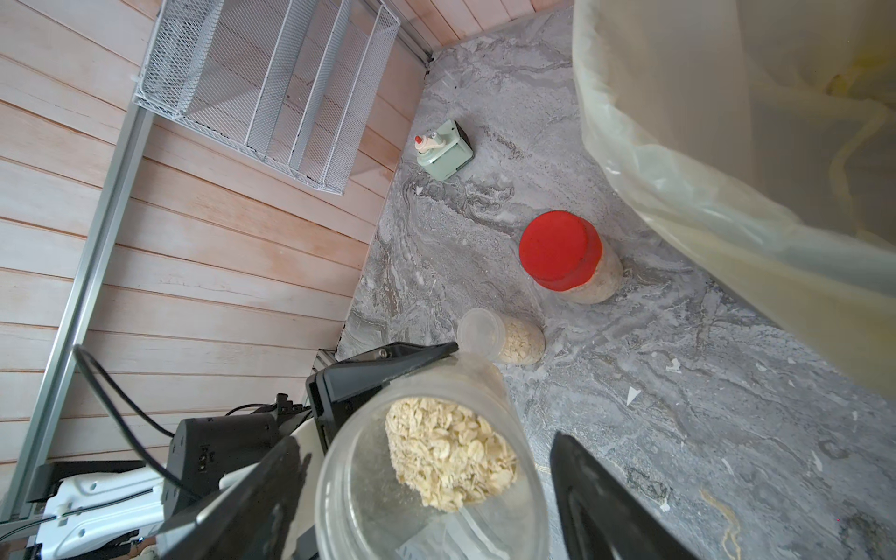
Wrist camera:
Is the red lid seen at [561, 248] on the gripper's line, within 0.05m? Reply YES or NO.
NO.
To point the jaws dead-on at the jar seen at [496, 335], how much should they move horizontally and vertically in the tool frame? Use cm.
Go 6.7cm to the right and 11.0cm down.
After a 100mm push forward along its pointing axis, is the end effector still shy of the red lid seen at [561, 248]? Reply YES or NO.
YES.
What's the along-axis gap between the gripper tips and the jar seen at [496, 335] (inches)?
Still 8.1in.
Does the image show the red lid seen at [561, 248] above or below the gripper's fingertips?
In the image, the red lid seen at [561, 248] is above the gripper's fingertips.
